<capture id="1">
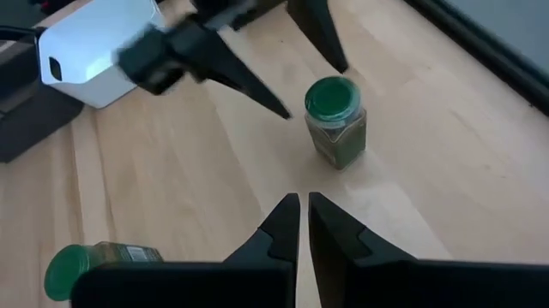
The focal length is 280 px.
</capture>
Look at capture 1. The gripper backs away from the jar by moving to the right.
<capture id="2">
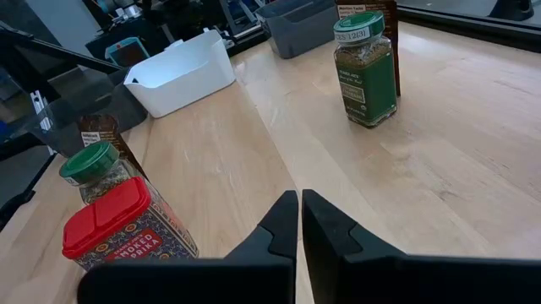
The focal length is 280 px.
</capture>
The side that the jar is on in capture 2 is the right.
